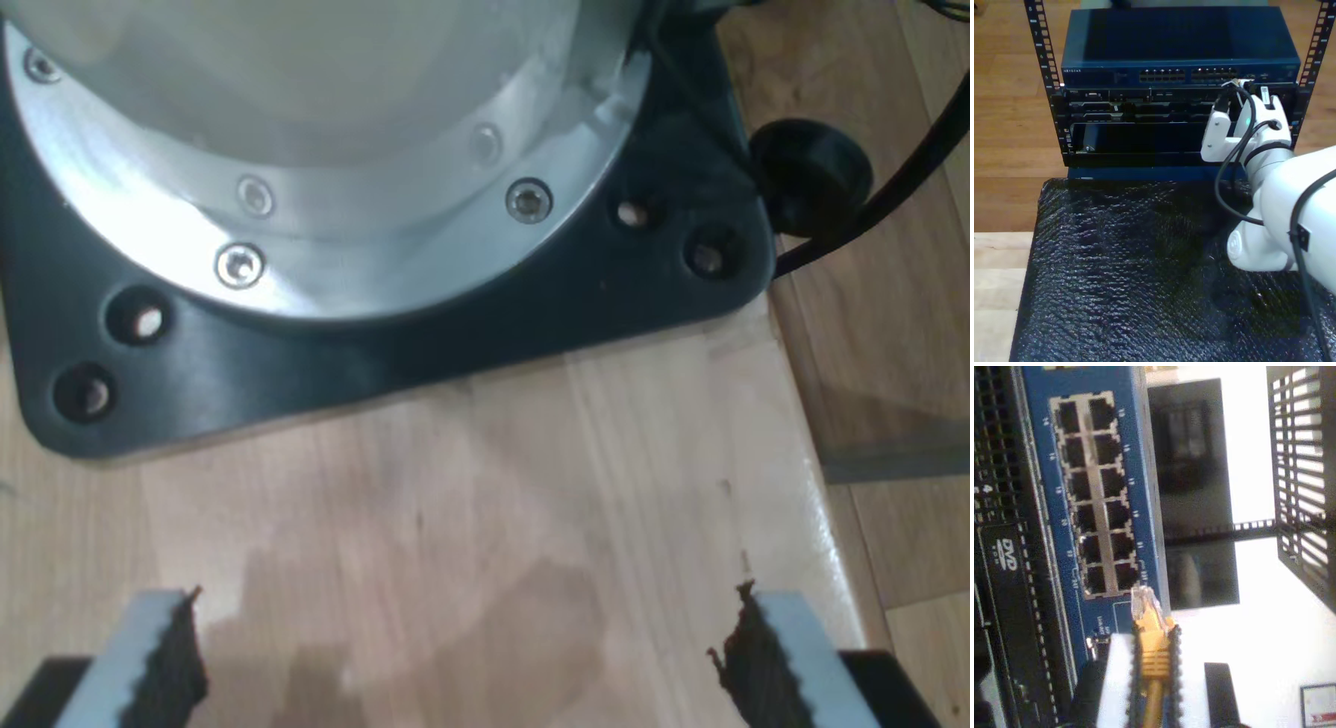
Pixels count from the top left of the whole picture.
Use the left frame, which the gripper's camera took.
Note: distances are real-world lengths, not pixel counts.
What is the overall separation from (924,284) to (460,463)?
2.786 ft

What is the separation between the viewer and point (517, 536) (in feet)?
0.57

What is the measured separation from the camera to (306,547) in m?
0.17

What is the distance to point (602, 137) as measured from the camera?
170 mm

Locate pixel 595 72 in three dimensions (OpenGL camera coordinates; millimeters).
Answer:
(20, 54, -167)

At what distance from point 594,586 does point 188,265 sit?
9.4 cm

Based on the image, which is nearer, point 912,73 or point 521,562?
point 521,562

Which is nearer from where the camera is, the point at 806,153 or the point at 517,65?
the point at 517,65

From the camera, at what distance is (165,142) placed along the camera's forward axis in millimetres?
157

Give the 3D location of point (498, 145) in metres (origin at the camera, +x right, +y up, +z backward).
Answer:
(0.002, 0.039, -0.162)

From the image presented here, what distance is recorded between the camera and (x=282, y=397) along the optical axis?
0.17 m

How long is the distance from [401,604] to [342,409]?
0.04 metres

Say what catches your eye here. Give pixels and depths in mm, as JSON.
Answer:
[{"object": "black knob", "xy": [813, 160], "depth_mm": 176}]

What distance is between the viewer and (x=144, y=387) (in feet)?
0.57

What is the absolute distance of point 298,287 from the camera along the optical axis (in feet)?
0.54

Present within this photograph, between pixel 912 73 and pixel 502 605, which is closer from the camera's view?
pixel 502 605

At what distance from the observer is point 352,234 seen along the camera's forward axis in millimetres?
165

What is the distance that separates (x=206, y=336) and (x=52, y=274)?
0.102 feet
